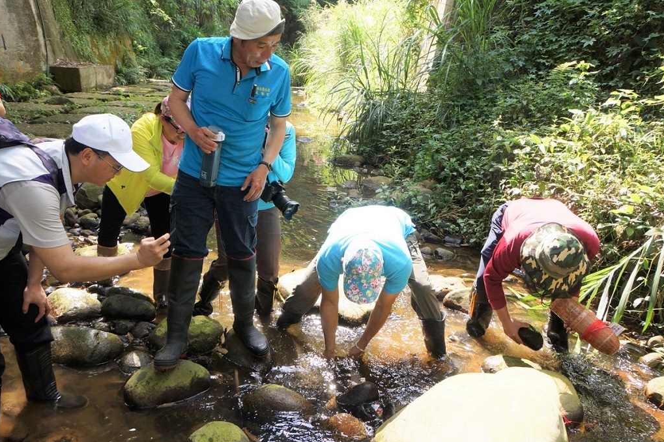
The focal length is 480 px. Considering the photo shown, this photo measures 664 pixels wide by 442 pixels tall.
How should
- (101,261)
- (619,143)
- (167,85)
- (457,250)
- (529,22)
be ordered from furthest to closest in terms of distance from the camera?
(167,85)
(529,22)
(457,250)
(619,143)
(101,261)

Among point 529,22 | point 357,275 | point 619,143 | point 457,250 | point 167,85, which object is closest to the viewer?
point 357,275

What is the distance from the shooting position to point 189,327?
2.82m

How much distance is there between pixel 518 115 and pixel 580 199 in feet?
5.92

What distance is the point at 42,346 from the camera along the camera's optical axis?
220cm

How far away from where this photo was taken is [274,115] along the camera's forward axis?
8.38 feet

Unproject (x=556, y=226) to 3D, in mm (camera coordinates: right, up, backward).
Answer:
(1219, -29, -2628)

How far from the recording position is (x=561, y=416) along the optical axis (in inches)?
87.8

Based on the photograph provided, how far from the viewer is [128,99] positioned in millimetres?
7895

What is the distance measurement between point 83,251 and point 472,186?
11.9 ft

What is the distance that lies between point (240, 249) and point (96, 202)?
2.72m

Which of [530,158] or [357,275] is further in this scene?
[530,158]

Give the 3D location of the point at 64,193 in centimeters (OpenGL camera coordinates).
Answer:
(-101, 10, -184)

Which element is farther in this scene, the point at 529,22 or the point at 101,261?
the point at 529,22

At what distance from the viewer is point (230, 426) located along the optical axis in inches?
87.0

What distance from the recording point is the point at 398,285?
2.57 meters

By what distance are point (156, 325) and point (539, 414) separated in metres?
2.24

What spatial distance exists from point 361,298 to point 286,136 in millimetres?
1290

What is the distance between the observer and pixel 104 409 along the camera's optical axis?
239cm

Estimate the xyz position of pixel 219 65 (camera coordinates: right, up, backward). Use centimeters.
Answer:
(-53, 74, -229)

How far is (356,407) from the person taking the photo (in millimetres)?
2605

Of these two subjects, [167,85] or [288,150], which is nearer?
[288,150]

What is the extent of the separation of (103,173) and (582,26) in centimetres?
629
